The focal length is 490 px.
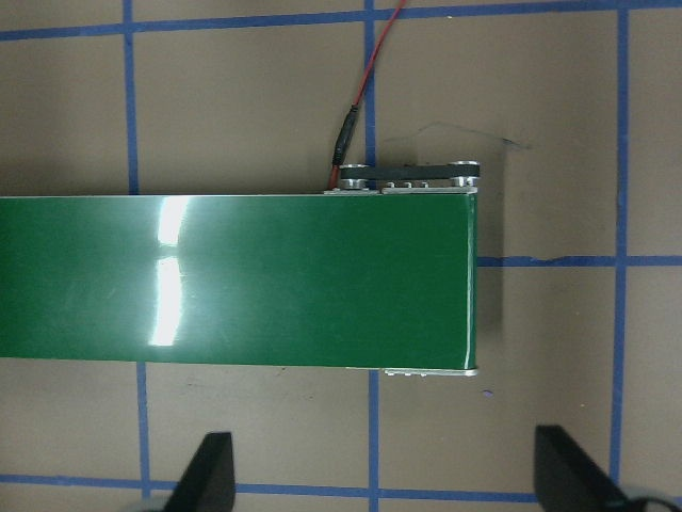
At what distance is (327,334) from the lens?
0.430m

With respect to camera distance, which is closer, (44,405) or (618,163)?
(618,163)

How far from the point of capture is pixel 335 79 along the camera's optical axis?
0.479 metres

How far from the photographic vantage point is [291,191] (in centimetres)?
49.0

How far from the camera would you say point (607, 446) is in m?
0.484

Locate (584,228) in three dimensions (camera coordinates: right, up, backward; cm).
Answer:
(22.9, 2.5, -47.2)

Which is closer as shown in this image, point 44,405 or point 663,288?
point 663,288

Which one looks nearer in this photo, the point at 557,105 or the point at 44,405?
the point at 557,105

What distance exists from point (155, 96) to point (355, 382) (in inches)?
13.79

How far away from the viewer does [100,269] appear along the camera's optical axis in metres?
0.444

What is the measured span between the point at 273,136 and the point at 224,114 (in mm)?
54

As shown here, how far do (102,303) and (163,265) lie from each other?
67 mm

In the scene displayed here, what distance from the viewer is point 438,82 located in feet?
1.549

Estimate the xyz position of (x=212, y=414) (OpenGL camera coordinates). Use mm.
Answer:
(-138, -165, -511)

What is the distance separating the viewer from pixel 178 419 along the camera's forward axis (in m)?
0.514

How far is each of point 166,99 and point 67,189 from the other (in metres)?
0.139

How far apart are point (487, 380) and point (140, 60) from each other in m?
0.470

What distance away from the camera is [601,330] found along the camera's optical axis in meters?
0.477

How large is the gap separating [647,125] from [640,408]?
0.890 feet

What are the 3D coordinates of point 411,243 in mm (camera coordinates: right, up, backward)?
(56, 10, -416)

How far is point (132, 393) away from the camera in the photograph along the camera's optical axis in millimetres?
516
